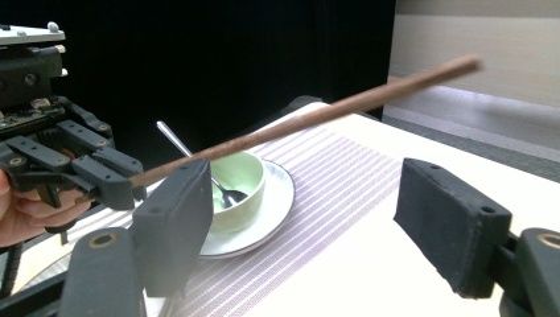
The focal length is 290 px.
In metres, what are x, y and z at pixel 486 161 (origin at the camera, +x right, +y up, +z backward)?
(0.293, -0.005, -0.401)

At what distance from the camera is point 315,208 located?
1.273 feet

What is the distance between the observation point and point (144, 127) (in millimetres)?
1253

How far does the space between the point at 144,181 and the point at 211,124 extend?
53.54 inches

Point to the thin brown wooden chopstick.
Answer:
[316,116]

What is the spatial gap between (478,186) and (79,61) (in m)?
1.215

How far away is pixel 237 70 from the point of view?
1.469m

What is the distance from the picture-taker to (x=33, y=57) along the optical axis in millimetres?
186

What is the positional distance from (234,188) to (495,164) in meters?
0.368

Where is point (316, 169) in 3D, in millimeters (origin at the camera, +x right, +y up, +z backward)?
(59, -18, -454)

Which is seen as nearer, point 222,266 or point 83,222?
point 222,266

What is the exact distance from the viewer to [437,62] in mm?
1476

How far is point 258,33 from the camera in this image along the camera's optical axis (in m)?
1.479

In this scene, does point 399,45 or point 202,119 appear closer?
point 202,119

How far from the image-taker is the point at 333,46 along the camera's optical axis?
4.970ft

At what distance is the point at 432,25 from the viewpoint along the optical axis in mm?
1410

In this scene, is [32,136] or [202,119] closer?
[32,136]

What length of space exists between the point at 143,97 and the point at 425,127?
148.6 cm
